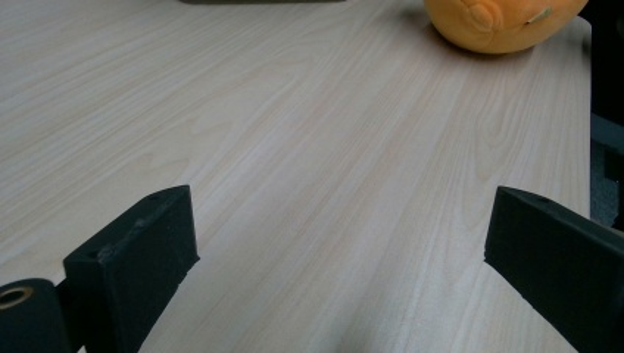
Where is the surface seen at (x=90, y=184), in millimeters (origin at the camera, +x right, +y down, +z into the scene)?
(-127, 5, 181)

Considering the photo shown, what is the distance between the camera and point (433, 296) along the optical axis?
0.16m

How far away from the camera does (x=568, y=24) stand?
0.38 metres

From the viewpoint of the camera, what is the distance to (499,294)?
16.6cm

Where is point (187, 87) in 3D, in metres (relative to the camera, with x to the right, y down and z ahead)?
(-0.094, -0.068, 0.241)

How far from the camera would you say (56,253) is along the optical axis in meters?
0.16

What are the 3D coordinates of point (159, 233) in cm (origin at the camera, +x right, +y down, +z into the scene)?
(-3.6, 1.3, 7.4)

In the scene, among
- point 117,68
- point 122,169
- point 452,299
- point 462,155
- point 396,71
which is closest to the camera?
point 452,299

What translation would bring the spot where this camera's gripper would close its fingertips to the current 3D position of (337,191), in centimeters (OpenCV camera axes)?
(0.6, 0.2, 8.3)

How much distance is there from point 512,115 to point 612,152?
1.33m

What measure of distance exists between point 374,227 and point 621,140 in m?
1.45

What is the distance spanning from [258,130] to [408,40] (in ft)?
0.64

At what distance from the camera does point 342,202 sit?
19.2 cm

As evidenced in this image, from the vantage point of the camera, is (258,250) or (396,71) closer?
(258,250)

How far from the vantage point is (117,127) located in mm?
210

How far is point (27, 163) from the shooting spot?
7.32 inches

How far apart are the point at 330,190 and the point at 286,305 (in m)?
0.07

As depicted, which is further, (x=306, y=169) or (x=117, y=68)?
(x=117, y=68)

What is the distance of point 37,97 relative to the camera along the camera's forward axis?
0.22 metres

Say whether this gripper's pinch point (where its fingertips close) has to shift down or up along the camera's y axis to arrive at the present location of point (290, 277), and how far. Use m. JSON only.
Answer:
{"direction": "down", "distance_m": 0.043}

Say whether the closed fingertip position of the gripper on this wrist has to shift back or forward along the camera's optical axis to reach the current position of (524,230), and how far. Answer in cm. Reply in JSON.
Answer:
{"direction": "back", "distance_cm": 4.6}

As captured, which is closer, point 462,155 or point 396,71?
point 462,155

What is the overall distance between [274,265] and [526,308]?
13.1 cm

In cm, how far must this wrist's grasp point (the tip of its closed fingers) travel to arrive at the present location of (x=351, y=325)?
7.3

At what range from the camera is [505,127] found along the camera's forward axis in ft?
0.82

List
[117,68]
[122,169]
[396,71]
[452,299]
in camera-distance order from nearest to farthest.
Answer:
1. [452,299]
2. [122,169]
3. [117,68]
4. [396,71]

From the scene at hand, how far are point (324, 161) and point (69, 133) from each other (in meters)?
0.17
